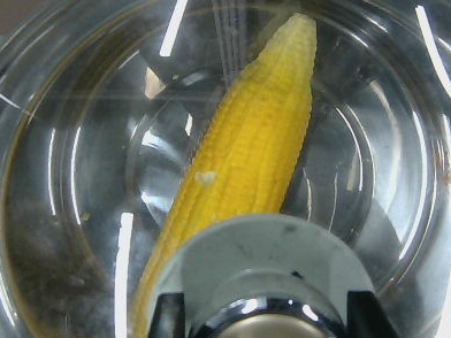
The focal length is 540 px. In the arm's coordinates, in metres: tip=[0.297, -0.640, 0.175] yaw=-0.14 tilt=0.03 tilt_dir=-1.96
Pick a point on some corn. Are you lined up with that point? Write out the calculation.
Corn: at (239, 174)
Going straight down, the gripper lands at: (264, 321)
Gap right in the image ≈ -0.006 m
Gap up in the image ≈ 0.026 m
Image right, in the arm's axes = (cos(yaw), sin(yaw)) = (cos(-0.14), sin(-0.14)) = (0.990, -0.140)
Image up, in the arm's axes = (-sin(yaw), cos(yaw)) = (0.140, 0.990)
Move = gap right × image right + gap up × image up = -0.006 × (0.990, -0.140) + 0.026 × (0.140, 0.990) = (-0.002, 0.027) m
New position = tip + move = (0.297, -0.640) + (-0.002, 0.027) = (0.295, -0.613) m
Distance to move = √((-0.002)² + 0.027²) = 0.027 m
Lined up (within 0.02 m)? 0.027 ≥ 0.02, so no
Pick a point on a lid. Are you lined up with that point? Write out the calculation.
Lid: at (444, 163)
Going straight down, the gripper lands at: (264, 321)
Gap right in the image ≈ 0.090 m
Gap up in the image ≈ 0.025 m
Image right, in the arm's axes = (cos(yaw), sin(yaw)) = (cos(-0.14), sin(-0.14)) = (0.990, -0.140)
Image up, in the arm's axes = (-sin(yaw), cos(yaw)) = (0.140, 0.990)
Move = gap right × image right + gap up × image up = 0.090 × (0.990, -0.140) + 0.025 × (0.140, 0.990) = (0.093, 0.012) m
New position = tip + move = (0.297, -0.640) + (0.093, 0.012) = (0.390, -0.628) m
Distance to move = √(0.093² + 0.012²) = 0.094 m
Lined up (within 0.02 m)? 0.094 ≥ 0.02, so no
